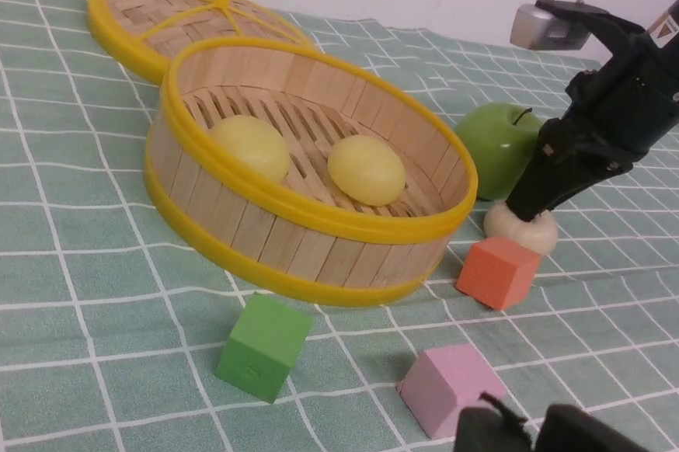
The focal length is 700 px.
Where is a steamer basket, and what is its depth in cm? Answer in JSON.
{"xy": [333, 252], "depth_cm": 39.7}
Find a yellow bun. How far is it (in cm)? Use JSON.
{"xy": [364, 162], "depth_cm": 46.3}
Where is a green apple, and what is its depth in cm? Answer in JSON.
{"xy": [499, 127], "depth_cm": 54.1}
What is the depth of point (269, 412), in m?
0.346
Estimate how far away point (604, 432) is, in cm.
10.6
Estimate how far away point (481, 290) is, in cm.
47.2
